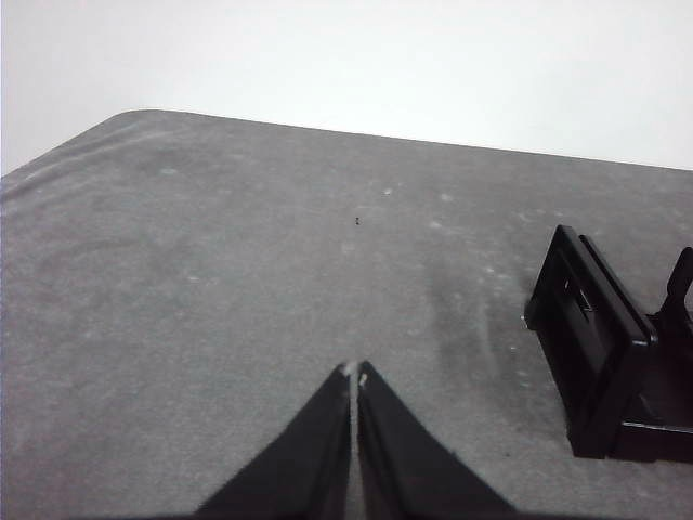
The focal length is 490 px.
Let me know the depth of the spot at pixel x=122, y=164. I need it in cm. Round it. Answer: 54 centimetres.
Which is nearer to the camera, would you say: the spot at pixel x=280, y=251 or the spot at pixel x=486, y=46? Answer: The spot at pixel x=280, y=251.
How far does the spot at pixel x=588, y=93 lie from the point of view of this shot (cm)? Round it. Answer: 65 centimetres.
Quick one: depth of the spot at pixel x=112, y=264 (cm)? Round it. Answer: 37 centimetres.
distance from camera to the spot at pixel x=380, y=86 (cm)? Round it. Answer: 66 centimetres.
